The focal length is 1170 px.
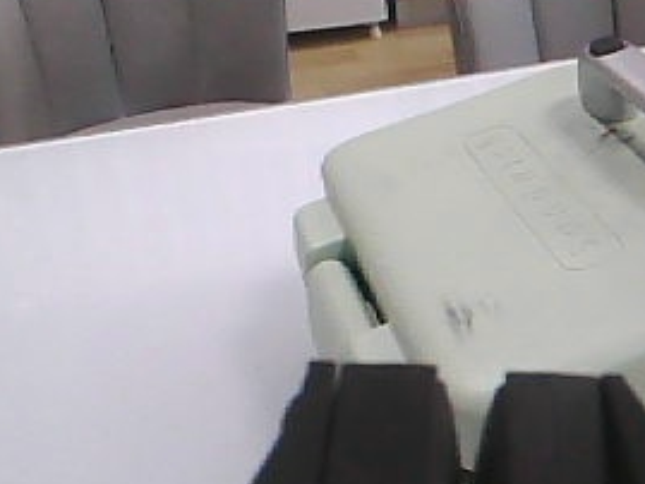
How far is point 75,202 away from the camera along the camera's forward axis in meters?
0.832

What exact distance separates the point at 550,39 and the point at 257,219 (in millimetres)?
783

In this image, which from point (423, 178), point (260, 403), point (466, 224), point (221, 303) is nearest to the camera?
point (466, 224)

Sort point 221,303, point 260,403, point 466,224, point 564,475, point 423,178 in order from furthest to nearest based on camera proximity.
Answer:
1. point 221,303
2. point 260,403
3. point 423,178
4. point 466,224
5. point 564,475

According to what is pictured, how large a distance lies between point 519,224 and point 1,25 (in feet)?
4.251

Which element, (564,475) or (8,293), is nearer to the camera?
(564,475)

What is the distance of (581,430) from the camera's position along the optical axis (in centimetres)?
10.2

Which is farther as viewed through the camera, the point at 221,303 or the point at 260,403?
the point at 221,303

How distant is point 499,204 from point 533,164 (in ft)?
0.113

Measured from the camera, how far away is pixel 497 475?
0.097 m

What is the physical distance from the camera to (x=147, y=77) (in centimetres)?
182.4

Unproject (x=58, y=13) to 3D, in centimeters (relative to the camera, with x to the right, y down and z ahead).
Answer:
(-37.3, -32.9, 173.8)

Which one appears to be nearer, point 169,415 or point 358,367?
point 358,367

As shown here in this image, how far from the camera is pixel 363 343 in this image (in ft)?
1.573

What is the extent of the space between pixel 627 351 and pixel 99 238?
0.447 meters

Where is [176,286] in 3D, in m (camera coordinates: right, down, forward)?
(-0.085, 0.026, 0.710)

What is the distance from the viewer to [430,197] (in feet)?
1.776

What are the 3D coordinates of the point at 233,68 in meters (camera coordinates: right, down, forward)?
(-0.133, -0.264, 1.805)

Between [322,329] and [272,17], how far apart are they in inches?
49.85

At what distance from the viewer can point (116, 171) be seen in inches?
34.30

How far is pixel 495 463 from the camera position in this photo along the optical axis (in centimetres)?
10.0

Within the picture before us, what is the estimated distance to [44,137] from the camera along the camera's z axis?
1.737 metres

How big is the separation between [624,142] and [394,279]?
0.128 meters
